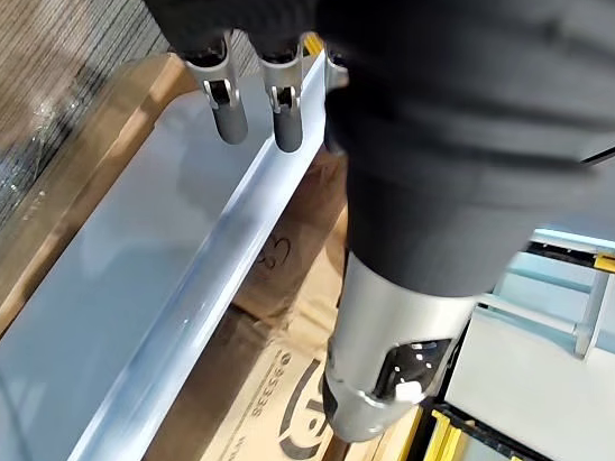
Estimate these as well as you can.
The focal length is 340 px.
Q1. Could you figure out which of pixel (61, 86) and pixel (420, 366) is farther away?
A1. pixel (61, 86)

Q2. Could you estimate how far pixel (512, 180) is from the camera? No need to be exact. Spell it out.
A2. six centimetres

Q3. What's the distance to pixel (182, 349) from the camera position? No need to be exact. Spell it out.
A3. eighteen centimetres

Q4. Estimate the real-world distance between pixel (420, 366) and pixel (61, 86). No need to be exact. Spell it out.
A4. fifty-eight centimetres

Q5. How long would a straight line from pixel (512, 180) to pixel (182, 349) be? No need to be exact. Spell it out.
A5. seventeen centimetres

Q6. Let me know how far beyond pixel (290, 103) pixel (121, 335) sits along the viewing direction. No need to be exact. Spell it out.
A6. five centimetres

Q7. Camera distance of pixel (85, 60)? No need to be exact. Spell it out.
A7. forty-nine centimetres

Q8. What's the distance between pixel (85, 60) and pixel (290, 103)? No need to be exact. Spell it out.
A8. forty-nine centimetres

